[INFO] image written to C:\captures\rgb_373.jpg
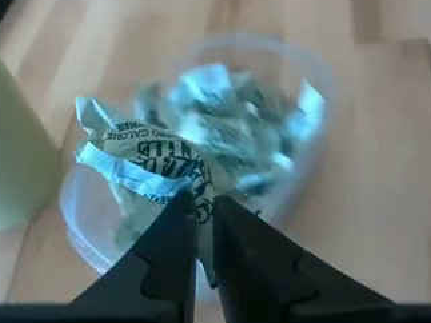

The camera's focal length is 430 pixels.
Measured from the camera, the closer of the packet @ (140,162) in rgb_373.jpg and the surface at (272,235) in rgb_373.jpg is the surface at (272,235) in rgb_373.jpg.
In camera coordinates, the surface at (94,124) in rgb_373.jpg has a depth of 4.5 inches.
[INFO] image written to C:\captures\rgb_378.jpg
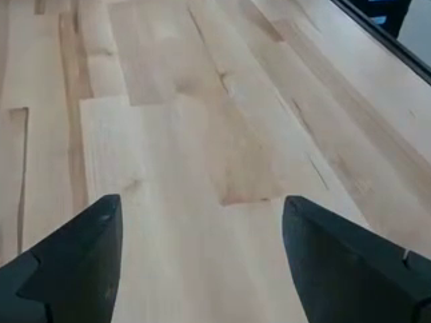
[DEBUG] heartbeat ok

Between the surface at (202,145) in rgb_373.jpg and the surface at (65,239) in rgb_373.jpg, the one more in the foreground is the surface at (202,145) in rgb_373.jpg.
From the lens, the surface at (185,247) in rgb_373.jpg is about 3.1 inches away.
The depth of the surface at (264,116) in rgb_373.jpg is 8.0 inches.
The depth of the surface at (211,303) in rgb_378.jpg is 9.6 inches.
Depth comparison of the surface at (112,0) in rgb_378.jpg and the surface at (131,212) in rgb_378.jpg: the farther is the surface at (112,0) in rgb_378.jpg.
